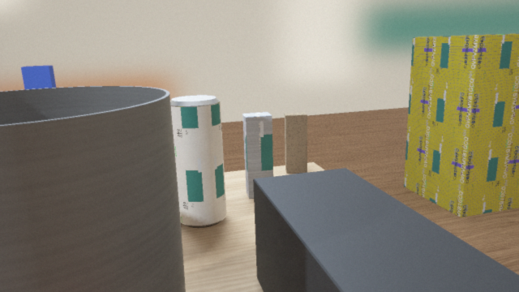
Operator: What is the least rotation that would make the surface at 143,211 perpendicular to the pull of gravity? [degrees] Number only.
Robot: 90
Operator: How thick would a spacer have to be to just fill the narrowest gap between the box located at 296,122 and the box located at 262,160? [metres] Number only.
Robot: 0.071
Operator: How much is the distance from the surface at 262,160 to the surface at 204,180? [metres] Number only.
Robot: 0.101
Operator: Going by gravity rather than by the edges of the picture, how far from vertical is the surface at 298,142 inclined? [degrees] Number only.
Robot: 0
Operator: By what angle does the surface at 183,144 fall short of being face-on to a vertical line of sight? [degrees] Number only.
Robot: 90
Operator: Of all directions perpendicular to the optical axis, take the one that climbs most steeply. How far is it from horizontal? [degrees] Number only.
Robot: 76
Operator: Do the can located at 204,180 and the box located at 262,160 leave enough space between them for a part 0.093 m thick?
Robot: No.
